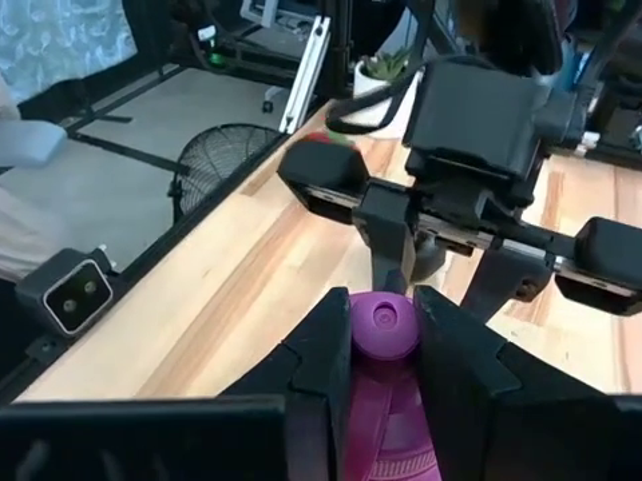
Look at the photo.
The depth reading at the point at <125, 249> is 1.57 m.
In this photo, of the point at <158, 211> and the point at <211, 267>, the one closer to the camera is the point at <211, 267>.
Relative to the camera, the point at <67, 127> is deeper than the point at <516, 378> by 2.12 m.
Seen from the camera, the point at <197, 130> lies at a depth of 2.14 m.
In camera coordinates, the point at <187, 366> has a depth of 0.31 m.
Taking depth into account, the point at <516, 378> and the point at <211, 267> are 0.34 m apart.
